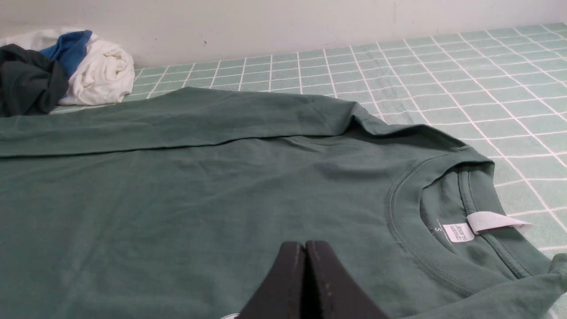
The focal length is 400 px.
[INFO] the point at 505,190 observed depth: 36.5 centimeters
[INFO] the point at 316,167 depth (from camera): 42.1 centimeters
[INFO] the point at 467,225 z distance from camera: 33.1 centimeters
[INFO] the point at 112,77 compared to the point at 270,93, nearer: the point at 270,93
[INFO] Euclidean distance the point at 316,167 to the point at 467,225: 15.7 centimeters
